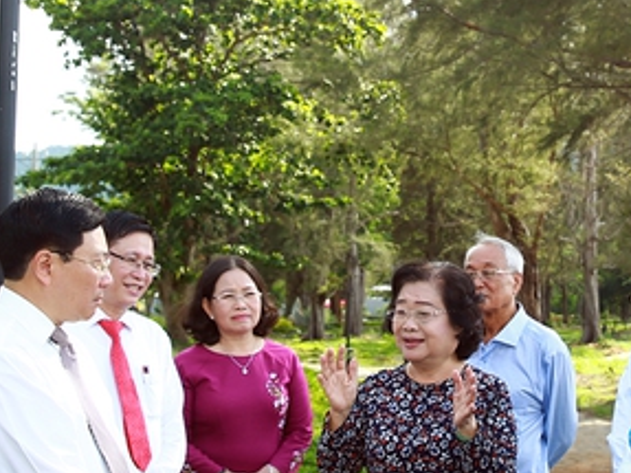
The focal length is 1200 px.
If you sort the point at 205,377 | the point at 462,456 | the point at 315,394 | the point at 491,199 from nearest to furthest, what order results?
1. the point at 462,456
2. the point at 205,377
3. the point at 315,394
4. the point at 491,199

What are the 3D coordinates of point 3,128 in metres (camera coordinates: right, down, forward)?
(-1.18, -0.41, 4.60)

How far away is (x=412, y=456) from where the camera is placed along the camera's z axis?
11.1 ft

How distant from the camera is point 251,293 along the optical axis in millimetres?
4343

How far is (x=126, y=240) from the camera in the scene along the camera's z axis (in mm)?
4208

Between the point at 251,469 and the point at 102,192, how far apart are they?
14.5m

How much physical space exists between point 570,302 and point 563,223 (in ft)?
79.6

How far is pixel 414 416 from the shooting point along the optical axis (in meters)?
3.42

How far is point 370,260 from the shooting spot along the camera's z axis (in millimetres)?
33115

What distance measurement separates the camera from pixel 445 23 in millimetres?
9325

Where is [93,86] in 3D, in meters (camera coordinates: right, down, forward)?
(-4.27, -2.88, 23.46)

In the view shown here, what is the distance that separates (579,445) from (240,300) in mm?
8964

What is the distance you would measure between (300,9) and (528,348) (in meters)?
14.3

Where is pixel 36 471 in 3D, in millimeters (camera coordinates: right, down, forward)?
(-632, 534, 2751)

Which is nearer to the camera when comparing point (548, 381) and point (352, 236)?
point (548, 381)

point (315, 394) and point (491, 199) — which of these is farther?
point (491, 199)

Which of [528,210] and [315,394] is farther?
[528,210]

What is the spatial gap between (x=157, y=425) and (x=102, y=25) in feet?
49.4

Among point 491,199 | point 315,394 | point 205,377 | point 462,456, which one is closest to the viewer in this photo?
point 462,456

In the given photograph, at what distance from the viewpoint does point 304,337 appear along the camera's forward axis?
3685 cm

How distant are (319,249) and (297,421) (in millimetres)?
24126

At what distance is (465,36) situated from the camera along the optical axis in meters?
9.26

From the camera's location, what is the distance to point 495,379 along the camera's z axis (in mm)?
3466
